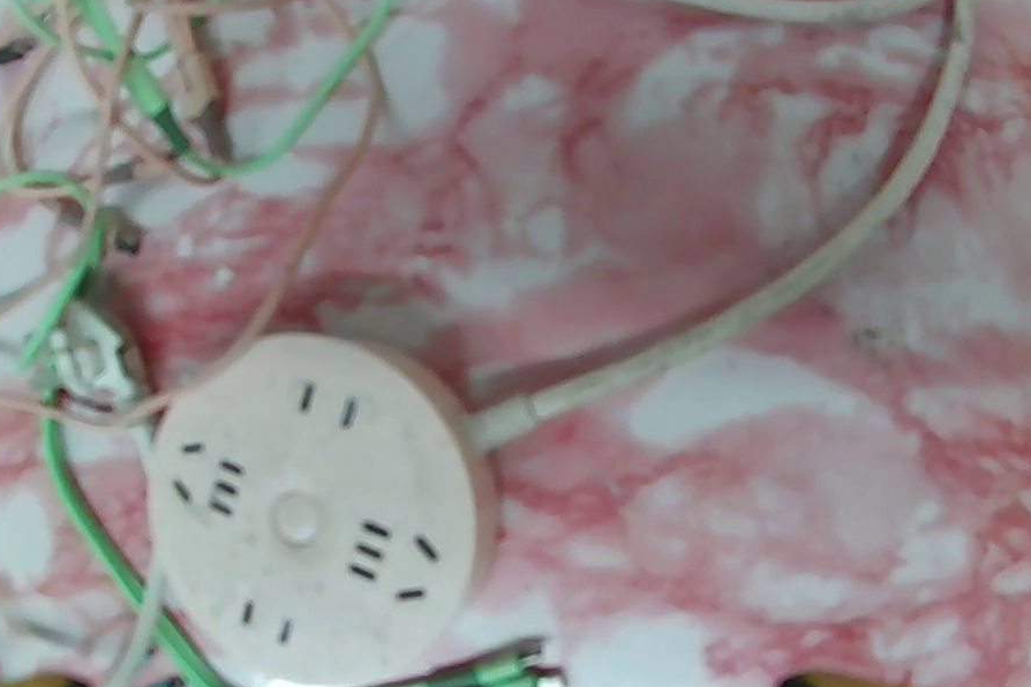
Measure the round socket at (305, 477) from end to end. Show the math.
Actual span ≈ 9.9 cm
Endpoints: (251, 347), (391, 679)
Span in the image = sqrt((391 - 251)^2 + (679 - 347)^2) = 360 px
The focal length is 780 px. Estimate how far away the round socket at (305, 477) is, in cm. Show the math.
Distance = focal length * actual span / span in the image = 780 * 9.9 / 360 = 21.4 cm
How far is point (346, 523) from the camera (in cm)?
20.1
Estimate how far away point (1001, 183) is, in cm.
17.6
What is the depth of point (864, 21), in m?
0.187
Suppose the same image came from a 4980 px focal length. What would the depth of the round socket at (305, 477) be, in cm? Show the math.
Distance = focal length * actual span / span in the image = 4980 * 9.9 / 360 = 136.9 cm
